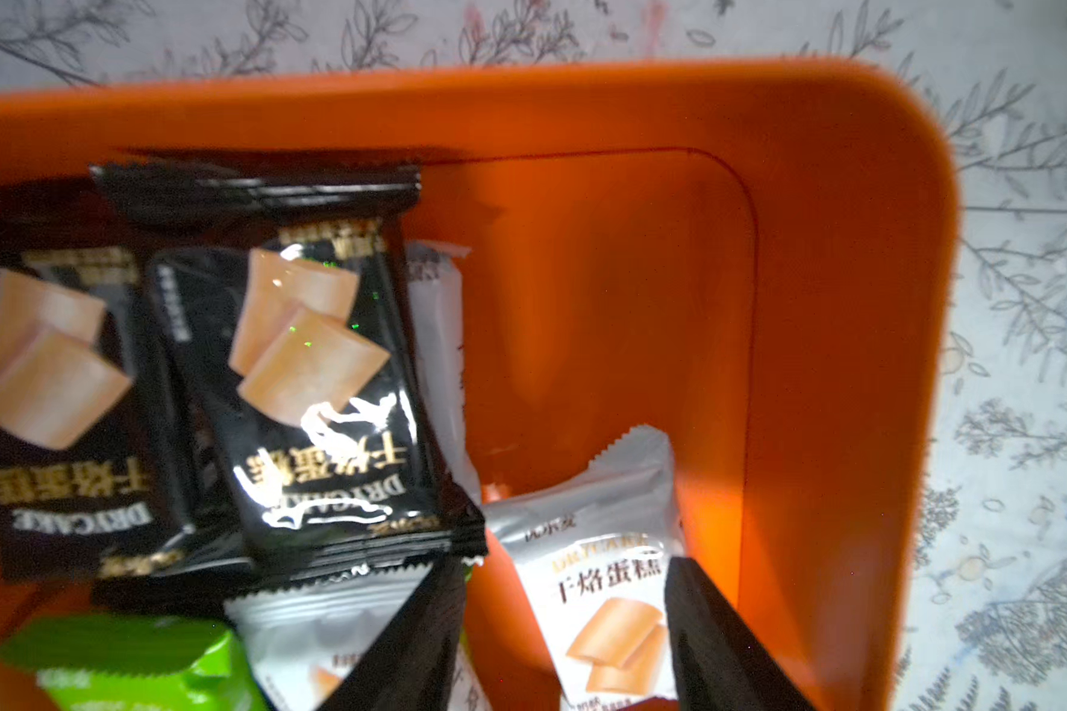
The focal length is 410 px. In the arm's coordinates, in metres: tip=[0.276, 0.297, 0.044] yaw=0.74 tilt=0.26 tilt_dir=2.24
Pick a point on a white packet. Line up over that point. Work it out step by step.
White packet: at (608, 615)
Where the gripper would land: (566, 538)
Gap right in the picture ≈ 0.012 m
Gap up in the picture ≈ -0.022 m
Picture right, in the arm's axes = (cos(yaw), sin(yaw)) = (cos(0.74), sin(0.74)) = (0.738, 0.674)
Picture up, in the arm's axes = (-sin(yaw), cos(yaw)) = (-0.674, 0.738)
Move = gap right × picture right + gap up × picture up = 0.012 × (0.738, 0.674) + (-0.022) × (-0.674, 0.738) = (0.024, -0.008) m
New position = tip + move = (0.276, 0.297) + (0.024, -0.008) = (0.300, 0.289) m
Length of the move = √(0.024² + (-0.008)²) = 0.025 m
Lined up already (within 0.02 m)? 0.025 ≥ 0.02, so no
